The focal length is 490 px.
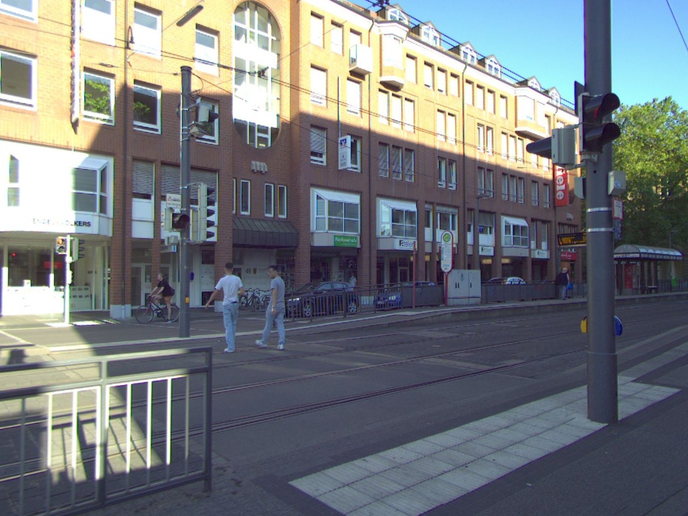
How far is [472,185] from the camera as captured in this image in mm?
37922

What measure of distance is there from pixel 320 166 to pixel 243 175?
4555 mm

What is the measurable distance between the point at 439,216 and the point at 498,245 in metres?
6.01

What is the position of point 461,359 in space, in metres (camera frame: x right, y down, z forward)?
(2.05, 1.72, 8.69)

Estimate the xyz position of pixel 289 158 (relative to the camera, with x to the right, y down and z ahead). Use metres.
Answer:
(-3.02, -5.29, 26.87)

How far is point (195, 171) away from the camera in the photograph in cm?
2264

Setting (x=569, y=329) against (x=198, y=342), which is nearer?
(x=198, y=342)

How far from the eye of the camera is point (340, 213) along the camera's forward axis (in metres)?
27.8

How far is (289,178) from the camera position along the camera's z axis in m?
27.1

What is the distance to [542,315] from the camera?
17.8 meters

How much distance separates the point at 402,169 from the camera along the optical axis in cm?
3250

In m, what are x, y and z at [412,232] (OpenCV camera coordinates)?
(4.48, -1.55, 32.23)

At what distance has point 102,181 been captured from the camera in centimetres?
1943

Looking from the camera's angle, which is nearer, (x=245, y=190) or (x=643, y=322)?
(x=643, y=322)

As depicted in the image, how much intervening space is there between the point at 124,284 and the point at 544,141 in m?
18.7

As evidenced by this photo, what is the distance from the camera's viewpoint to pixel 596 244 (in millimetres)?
5143

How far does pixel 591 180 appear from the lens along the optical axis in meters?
5.16

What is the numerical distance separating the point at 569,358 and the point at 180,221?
8884 mm

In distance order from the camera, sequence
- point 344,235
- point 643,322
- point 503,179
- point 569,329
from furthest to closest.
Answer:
1. point 503,179
2. point 344,235
3. point 643,322
4. point 569,329

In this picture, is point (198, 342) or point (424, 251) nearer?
point (198, 342)

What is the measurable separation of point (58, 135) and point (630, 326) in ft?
67.6

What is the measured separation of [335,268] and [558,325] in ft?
63.5

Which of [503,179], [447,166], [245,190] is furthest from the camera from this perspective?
[503,179]
